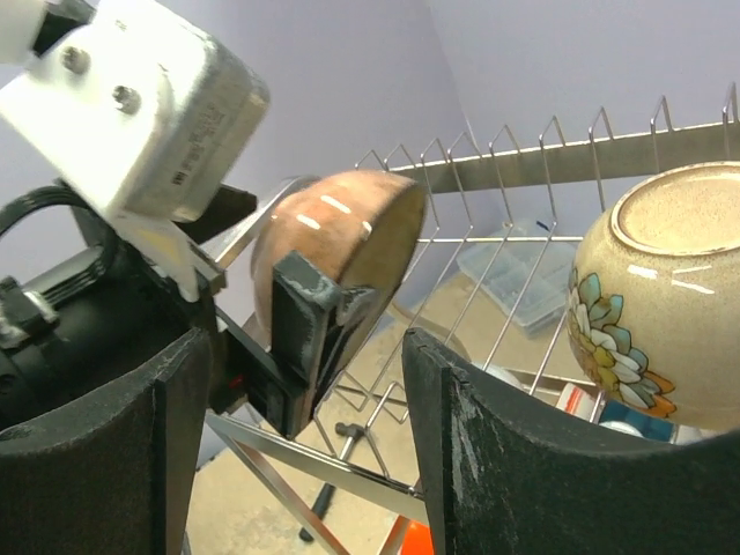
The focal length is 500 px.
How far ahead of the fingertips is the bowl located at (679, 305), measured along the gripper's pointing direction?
About 32 millimetres, forward only.

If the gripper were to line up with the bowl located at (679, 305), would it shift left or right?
The answer is right.

